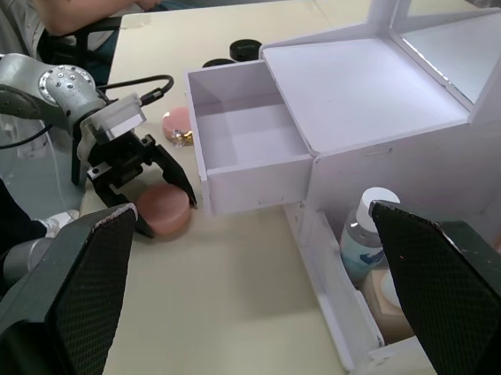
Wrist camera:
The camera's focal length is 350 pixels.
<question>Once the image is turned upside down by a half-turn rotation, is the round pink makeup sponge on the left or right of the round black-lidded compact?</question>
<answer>right</answer>
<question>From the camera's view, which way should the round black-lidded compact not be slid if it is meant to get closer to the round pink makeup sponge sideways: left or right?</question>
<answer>right</answer>
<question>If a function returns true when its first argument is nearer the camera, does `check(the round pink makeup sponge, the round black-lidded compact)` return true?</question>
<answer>yes</answer>
